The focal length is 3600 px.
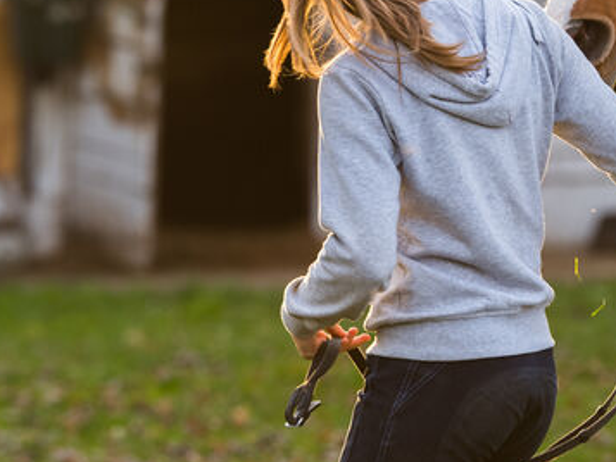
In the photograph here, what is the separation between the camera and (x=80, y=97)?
20.5 meters

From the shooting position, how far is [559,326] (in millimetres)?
16752

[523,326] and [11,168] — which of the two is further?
[11,168]

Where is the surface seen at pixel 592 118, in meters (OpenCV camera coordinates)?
(0.43, -0.17, 5.40)

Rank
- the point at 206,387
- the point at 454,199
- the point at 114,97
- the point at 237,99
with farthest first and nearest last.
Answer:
the point at 237,99 → the point at 114,97 → the point at 206,387 → the point at 454,199

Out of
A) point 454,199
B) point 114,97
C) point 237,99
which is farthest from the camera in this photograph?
point 237,99

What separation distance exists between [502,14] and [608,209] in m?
15.4

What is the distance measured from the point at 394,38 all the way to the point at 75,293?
43.5 ft

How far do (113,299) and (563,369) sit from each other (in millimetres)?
3966

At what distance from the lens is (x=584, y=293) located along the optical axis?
18298mm

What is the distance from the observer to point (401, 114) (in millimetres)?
5249

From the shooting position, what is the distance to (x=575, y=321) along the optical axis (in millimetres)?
17052

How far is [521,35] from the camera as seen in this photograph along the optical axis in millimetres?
5362

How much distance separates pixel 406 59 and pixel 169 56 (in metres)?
20.7

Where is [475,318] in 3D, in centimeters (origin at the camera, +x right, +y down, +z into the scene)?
(25, 13, 534)

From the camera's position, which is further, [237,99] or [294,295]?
[237,99]

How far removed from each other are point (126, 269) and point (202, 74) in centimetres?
592

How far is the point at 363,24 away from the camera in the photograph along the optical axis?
518 centimetres

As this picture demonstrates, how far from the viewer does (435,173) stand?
17.4 ft

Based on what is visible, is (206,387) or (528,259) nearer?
(528,259)

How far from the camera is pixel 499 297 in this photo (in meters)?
5.34

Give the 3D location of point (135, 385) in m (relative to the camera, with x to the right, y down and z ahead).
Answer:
(-0.70, 0.63, 14.71)

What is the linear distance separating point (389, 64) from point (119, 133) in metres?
14.8
